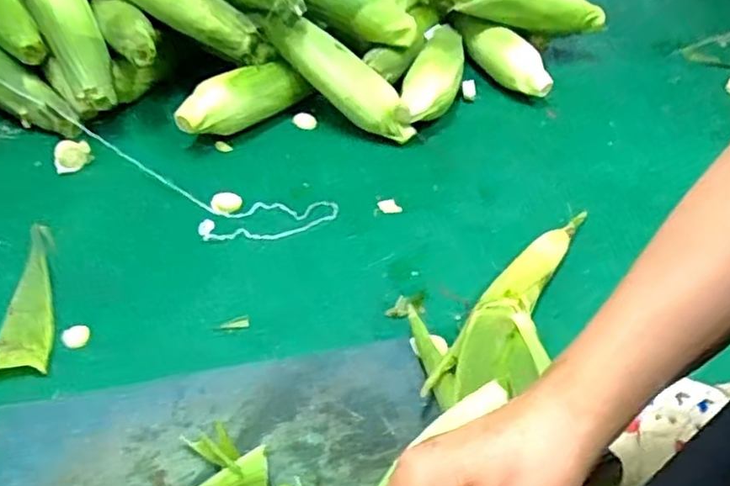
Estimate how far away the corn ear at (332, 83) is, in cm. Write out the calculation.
Edges: (270, 17), (407, 142)
Physical size ≈ 20.7 cm
Size in the image = √((407 - 270)² + (142 - 17)²) = 185 px
Focal length ≈ 660 px
Depth = focal length · physical size / size in the image = 660 · 20.7 / 185 = 73.8 cm
